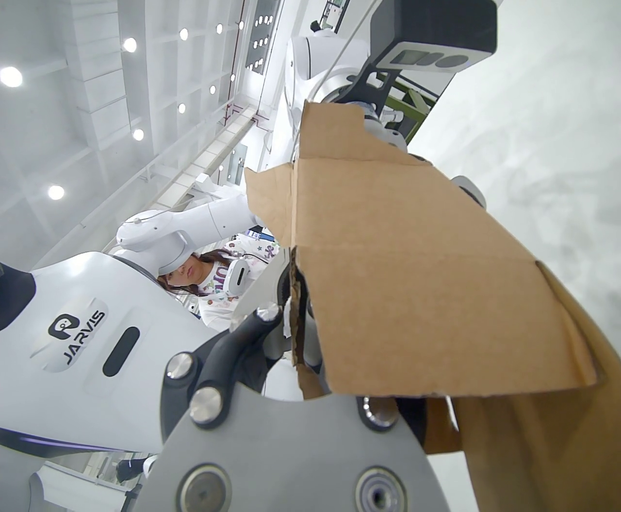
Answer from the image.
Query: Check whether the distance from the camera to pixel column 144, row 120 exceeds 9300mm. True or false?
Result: false
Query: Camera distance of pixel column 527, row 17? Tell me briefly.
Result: Its depth is about 284mm.
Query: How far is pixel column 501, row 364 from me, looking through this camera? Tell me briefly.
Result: Roughly 58mm.
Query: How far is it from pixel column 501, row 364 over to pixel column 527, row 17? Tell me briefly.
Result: About 493mm.
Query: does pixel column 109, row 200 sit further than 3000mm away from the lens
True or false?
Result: true
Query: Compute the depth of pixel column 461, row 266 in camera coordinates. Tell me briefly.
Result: That's 79mm.
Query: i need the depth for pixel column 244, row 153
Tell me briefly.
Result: Maybe 6175mm.
